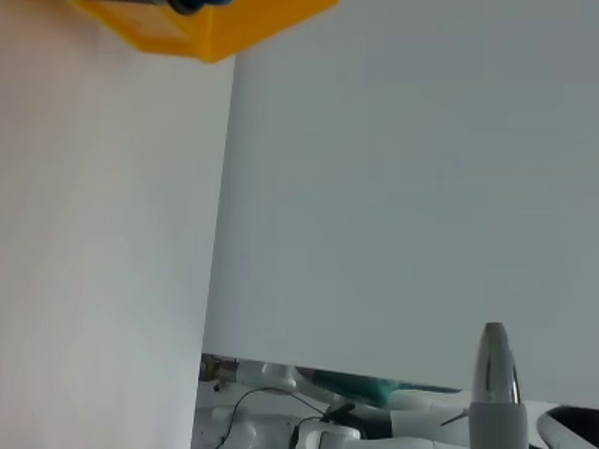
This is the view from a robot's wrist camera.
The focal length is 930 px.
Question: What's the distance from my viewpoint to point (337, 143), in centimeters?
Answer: Looks like 78.7 cm.

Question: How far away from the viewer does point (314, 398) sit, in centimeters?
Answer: Point (314, 398) sits about 217.6 cm away.

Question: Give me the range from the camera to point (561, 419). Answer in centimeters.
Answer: Its depth is about 200.5 cm.

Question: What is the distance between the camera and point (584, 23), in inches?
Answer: Looks like 29.8 in.

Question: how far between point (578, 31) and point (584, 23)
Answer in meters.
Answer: Somewhere around 0.007 m.

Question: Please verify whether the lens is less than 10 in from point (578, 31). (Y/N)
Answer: N.

